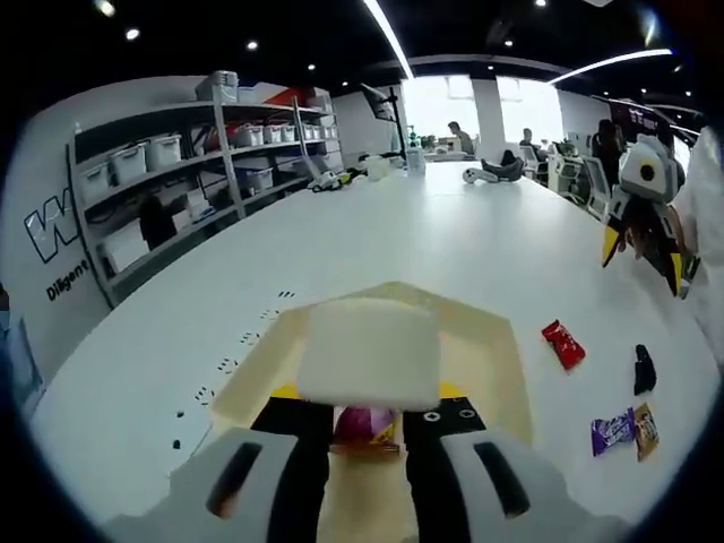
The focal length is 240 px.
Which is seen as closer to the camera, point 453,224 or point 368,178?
point 453,224

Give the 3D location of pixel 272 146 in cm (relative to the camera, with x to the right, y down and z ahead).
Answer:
(-112.6, -147.7, 239.2)

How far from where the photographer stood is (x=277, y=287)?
320mm

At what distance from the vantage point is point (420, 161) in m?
1.053

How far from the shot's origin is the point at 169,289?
39.7 centimetres

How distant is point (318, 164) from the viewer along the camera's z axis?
3.253 metres

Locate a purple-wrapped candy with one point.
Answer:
(364,425)

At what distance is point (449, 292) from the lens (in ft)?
0.809

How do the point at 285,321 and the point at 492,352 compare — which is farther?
the point at 285,321

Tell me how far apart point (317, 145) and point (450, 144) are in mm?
2312

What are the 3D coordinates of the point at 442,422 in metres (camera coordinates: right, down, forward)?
(0.026, 0.052, 0.067)

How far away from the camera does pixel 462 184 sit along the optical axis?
74.8 centimetres

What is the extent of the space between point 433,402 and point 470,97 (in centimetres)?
591.7

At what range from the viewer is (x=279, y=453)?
0.050m

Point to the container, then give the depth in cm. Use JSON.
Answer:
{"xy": [481, 362], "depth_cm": 15.4}

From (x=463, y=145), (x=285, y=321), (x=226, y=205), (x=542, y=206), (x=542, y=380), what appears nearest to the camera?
(x=542, y=380)

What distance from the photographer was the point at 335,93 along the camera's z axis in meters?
4.303

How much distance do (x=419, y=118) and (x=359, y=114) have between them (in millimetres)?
1334

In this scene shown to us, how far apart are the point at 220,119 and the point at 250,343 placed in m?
2.318
